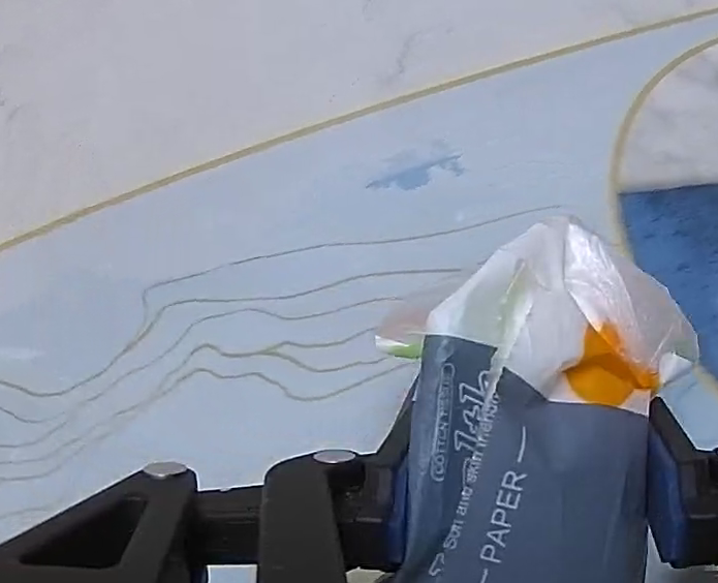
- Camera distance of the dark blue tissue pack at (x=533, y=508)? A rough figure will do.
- It's 11cm away.
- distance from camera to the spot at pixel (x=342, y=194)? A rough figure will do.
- The depth is 29cm.
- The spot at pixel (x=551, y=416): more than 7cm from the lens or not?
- yep
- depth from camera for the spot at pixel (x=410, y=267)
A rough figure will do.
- I'd say 26cm.
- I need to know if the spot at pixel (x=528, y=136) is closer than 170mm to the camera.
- nope
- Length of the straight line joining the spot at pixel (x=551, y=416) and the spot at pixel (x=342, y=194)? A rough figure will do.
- Looks like 18cm.
